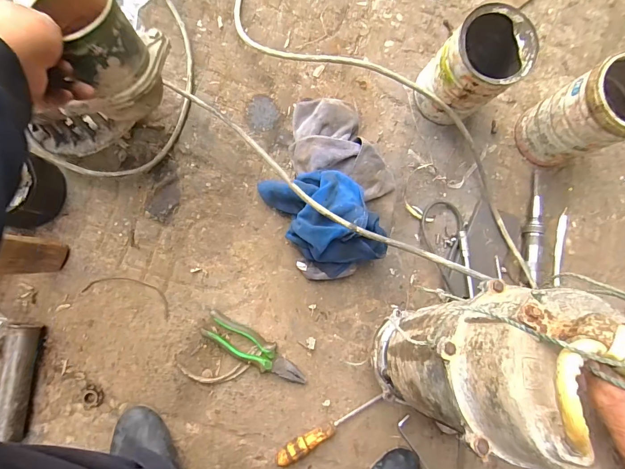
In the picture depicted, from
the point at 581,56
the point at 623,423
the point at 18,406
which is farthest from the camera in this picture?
the point at 581,56

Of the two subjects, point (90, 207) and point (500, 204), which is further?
point (500, 204)

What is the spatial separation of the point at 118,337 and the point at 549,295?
1.997 feet

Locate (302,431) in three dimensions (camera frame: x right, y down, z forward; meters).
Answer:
(-0.016, 0.339, 0.610)

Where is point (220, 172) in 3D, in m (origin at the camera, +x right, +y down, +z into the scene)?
(-0.166, -0.111, 0.640)

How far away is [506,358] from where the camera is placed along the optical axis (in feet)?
0.918

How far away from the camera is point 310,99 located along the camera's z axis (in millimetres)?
660

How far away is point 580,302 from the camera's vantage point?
0.999 ft

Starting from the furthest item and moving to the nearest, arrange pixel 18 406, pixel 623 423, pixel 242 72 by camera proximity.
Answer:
pixel 242 72 > pixel 18 406 > pixel 623 423

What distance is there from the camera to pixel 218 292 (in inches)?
24.42

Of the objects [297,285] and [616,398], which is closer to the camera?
[616,398]

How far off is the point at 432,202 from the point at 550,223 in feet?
0.852

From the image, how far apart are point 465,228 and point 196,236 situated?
0.502 m

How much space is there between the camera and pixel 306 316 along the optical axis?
63.2 centimetres

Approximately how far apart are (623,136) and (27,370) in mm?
983

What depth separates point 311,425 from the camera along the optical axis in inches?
24.14

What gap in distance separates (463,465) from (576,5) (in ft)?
3.209

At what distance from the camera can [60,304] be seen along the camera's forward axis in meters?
0.583

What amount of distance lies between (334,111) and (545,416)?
53.3 centimetres

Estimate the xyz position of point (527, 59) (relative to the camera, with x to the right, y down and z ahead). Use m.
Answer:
(0.336, -0.273, 0.554)

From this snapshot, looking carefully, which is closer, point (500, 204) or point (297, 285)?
point (297, 285)

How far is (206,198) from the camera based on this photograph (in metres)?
0.630

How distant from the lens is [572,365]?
23.6 centimetres
